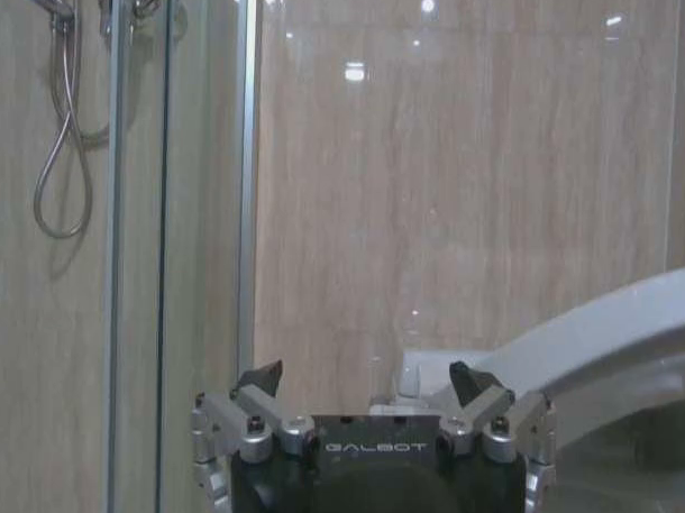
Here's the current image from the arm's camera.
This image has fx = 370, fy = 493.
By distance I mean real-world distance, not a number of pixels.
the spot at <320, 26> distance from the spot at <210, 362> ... 692mm.
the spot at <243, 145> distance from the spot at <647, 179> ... 1034mm.
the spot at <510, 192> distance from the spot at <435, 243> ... 218mm.
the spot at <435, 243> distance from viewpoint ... 934mm.
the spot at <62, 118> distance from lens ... 944mm.
